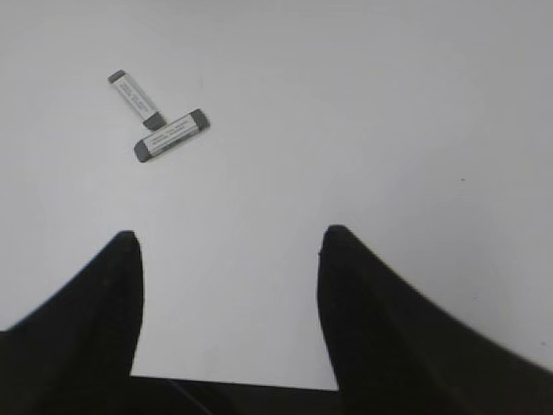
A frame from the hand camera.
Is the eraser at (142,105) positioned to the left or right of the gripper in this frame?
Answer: Left.
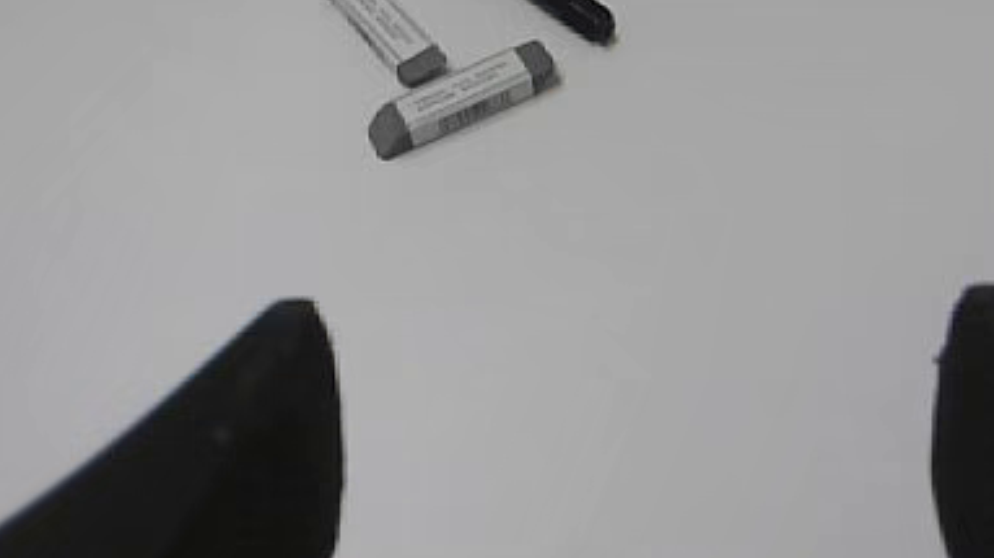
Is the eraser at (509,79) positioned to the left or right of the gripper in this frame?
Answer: Left.
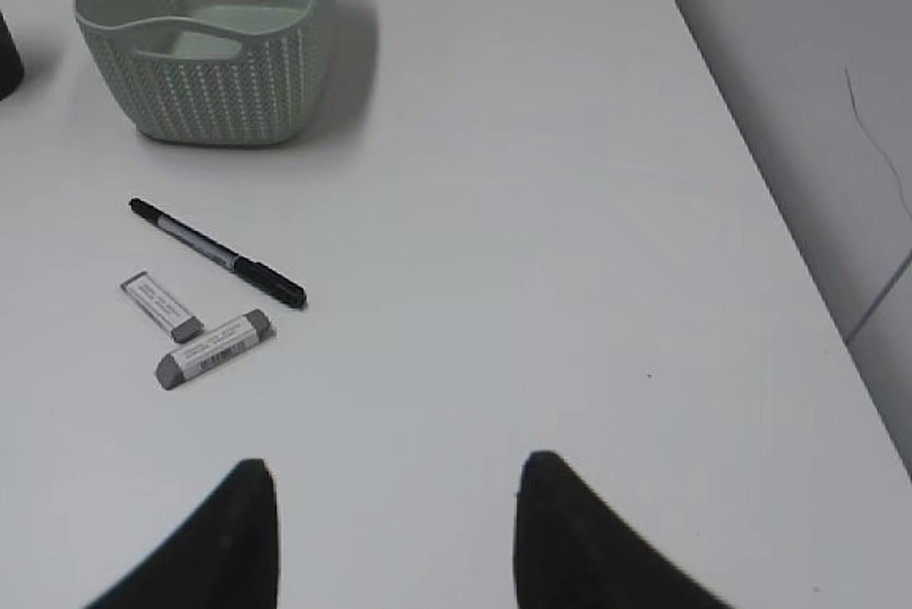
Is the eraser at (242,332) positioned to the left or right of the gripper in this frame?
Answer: Left.
